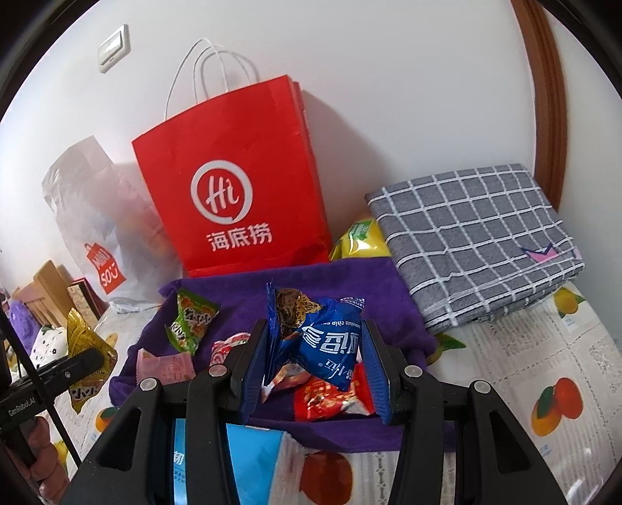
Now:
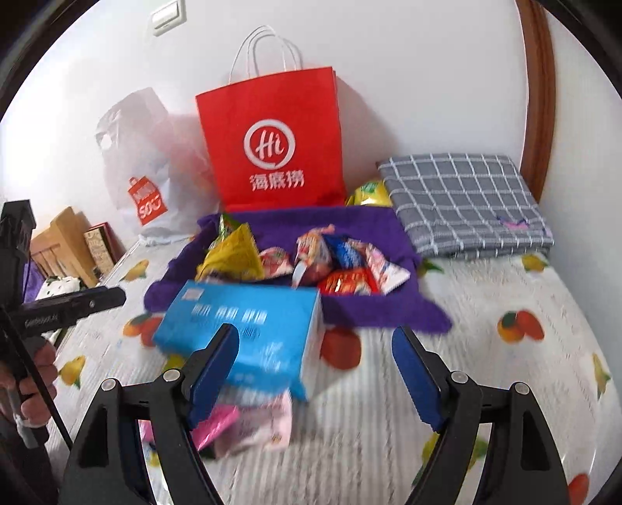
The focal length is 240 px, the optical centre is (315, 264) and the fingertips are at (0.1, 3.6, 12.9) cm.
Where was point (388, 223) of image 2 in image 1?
[388, 279]
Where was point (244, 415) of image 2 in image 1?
out of view
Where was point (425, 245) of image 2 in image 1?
[439, 316]
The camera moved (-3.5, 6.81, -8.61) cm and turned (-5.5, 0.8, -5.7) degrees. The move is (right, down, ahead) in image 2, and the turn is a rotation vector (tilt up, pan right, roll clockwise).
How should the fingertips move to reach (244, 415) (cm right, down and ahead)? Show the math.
Match in image 1: out of view, so can't triangulate
Depth ~ 16.7 cm
Right of the camera ~ -6.0 cm
Down from the camera ~ 12.8 cm
Offset = (right, down, depth) - fingertips = (-6.0, 12.8, 16.7) - (0.1, 3.6, 12.9) = (-6.1, 9.2, 3.8) cm
Between the fingers? no
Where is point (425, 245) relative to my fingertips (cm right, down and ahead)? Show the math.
Match in image 1: (439, 316)
Lens distortion: too large to triangulate
Depth ~ 30.2 cm
Right of the camera ~ 14.9 cm
Down from the camera ~ -2.6 cm
Offset = (right, down, depth) - fingertips = (14.9, -2.6, 30.2) - (0.1, 3.6, 12.9) = (14.8, -6.2, 17.3) cm
Between the fingers? no
